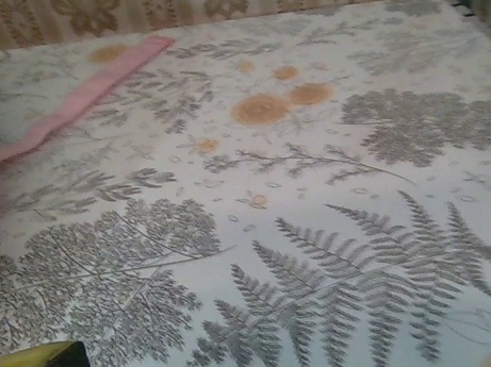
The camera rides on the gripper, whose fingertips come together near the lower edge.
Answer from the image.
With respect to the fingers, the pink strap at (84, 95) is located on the left.
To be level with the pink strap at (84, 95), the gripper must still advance 26 cm.
